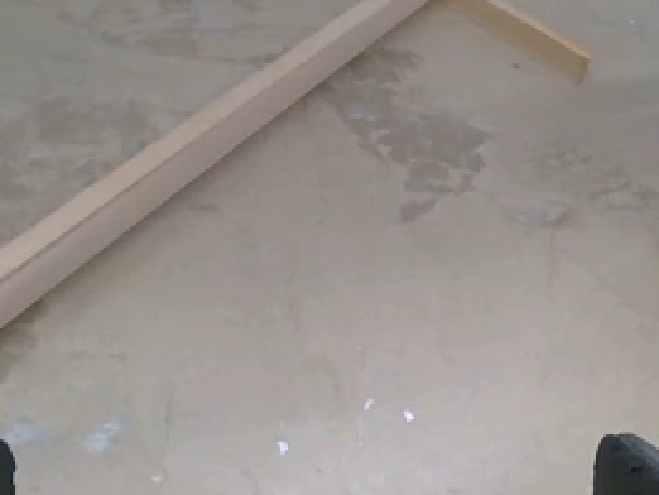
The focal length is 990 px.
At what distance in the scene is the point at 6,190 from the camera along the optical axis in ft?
1.819

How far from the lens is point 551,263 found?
2.003 feet

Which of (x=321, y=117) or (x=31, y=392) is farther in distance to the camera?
(x=321, y=117)

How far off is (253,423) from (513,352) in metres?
0.161

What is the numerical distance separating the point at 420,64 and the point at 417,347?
0.254 metres

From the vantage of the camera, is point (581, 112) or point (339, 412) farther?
point (581, 112)

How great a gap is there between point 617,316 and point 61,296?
0.325 metres

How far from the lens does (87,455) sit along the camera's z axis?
458mm

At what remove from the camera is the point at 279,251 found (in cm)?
56.8

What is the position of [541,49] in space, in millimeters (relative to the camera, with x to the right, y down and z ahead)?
(161, -150, 749)

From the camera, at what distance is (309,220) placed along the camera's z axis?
58.9cm

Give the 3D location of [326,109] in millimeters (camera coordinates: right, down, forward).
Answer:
(-1, -91, 660)

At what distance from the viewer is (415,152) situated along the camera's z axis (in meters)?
0.650

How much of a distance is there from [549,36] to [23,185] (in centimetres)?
40.2

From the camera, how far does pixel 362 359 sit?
531 mm

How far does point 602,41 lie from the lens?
792 mm

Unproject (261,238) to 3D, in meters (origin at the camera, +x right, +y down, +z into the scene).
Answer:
(-0.039, -0.005, 0.571)

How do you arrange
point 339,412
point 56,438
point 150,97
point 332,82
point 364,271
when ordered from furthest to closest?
point 332,82
point 150,97
point 364,271
point 339,412
point 56,438

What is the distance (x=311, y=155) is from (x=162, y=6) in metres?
0.167

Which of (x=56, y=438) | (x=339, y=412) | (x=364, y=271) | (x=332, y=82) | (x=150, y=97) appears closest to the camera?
(x=56, y=438)

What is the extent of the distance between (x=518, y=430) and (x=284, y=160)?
222 millimetres

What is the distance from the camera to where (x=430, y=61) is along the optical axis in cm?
72.1

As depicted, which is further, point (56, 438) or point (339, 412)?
point (339, 412)
